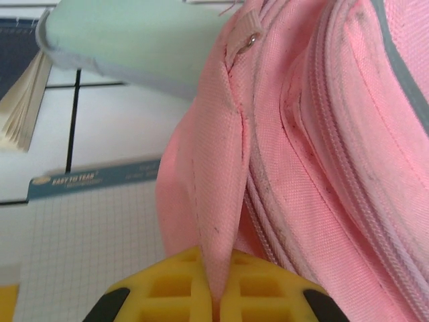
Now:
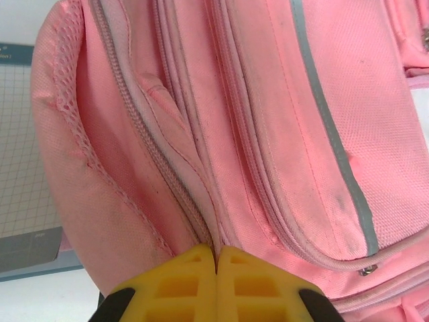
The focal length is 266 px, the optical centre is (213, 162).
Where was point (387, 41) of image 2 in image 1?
out of view
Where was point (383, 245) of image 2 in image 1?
out of view
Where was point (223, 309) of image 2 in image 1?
on the gripper
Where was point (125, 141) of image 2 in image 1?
hidden
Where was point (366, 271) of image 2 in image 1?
out of view
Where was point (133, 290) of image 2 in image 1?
on the gripper
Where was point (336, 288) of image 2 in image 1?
out of view
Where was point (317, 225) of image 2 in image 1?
out of view
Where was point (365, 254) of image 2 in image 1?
out of view
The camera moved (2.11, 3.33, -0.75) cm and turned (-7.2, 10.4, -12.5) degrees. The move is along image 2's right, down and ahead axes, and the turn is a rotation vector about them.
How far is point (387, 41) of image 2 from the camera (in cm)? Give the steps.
Match in image 1: out of view, so can't triangulate
Depth ≈ 16.9 cm
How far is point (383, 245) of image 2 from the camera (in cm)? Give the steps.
Match in image 1: out of view, so can't triangulate
Depth ≈ 13.4 cm
